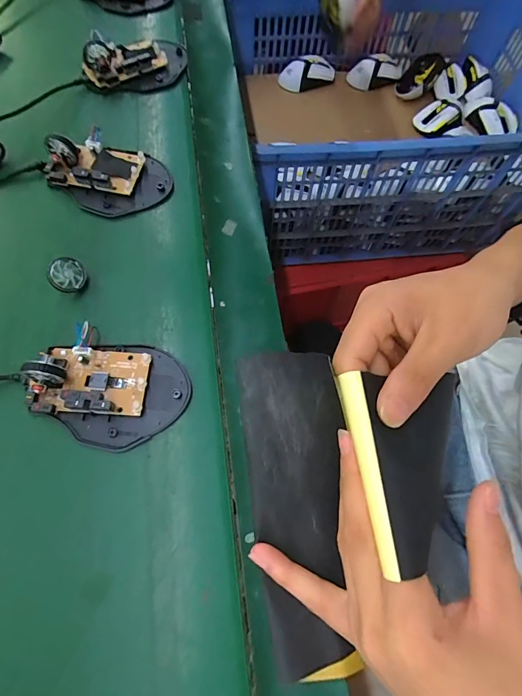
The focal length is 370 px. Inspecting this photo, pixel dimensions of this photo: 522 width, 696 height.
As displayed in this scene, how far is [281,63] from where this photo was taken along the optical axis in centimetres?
80.0

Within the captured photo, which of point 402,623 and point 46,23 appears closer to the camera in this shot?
point 402,623

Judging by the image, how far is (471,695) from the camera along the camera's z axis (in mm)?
157

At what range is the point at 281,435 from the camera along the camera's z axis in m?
0.251

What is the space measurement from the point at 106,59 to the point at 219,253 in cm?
24.3

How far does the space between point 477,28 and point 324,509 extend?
100.9cm

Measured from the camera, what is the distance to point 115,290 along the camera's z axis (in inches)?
11.58

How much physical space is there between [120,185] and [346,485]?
29.7 cm

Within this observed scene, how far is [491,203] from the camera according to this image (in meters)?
0.716

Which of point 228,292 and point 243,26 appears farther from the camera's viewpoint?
point 243,26

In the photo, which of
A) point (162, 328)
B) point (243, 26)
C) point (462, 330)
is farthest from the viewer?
point (243, 26)

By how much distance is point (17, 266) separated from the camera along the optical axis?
0.297 m

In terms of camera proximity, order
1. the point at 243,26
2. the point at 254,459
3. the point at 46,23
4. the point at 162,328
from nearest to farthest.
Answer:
the point at 254,459, the point at 162,328, the point at 46,23, the point at 243,26

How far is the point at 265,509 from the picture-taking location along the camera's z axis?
0.756 ft

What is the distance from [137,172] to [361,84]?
68.7 cm

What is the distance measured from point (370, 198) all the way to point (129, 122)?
1.435 ft

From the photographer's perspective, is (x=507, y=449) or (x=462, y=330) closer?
(x=462, y=330)

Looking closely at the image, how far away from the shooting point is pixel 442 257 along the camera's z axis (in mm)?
850

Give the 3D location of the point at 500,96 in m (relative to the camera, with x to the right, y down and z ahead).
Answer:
(0.483, -0.507, 0.751)

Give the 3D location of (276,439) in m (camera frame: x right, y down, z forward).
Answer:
(0.011, 0.061, 0.249)

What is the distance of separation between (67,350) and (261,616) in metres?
0.212

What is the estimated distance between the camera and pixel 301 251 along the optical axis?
82.4cm

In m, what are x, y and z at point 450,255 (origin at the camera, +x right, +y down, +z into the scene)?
(0.429, -0.209, 0.845)
